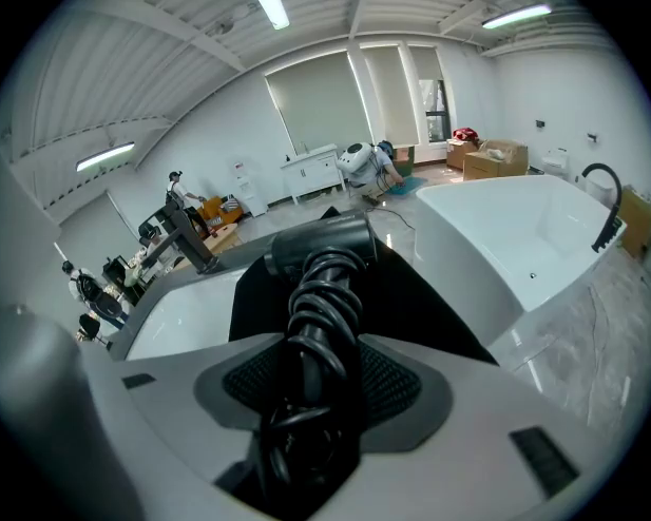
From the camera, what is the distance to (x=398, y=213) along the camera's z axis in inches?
66.65

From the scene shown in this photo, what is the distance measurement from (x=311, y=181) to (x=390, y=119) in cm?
205.6

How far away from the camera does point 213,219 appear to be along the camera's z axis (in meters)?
2.820

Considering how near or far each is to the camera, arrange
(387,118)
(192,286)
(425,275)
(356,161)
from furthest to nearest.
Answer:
(387,118) → (356,161) → (425,275) → (192,286)

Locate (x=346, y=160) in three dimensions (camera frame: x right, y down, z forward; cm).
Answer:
(24.5, -113.9, 162.3)

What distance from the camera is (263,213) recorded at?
10.507 feet

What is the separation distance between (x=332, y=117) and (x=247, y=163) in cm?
191.3

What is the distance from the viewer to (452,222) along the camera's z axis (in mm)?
479

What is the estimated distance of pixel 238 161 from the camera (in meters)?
2.661

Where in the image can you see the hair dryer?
(323,245)

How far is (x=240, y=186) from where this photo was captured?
2806 millimetres

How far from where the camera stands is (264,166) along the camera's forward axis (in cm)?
279.3

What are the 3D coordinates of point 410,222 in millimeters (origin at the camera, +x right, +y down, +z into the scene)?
(891, -397, 1512)

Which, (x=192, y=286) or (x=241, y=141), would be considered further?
(x=241, y=141)

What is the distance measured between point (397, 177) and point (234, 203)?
318.0 cm

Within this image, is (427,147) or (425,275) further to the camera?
(427,147)

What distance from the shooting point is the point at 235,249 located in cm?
37.5

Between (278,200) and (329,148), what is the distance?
1.588m
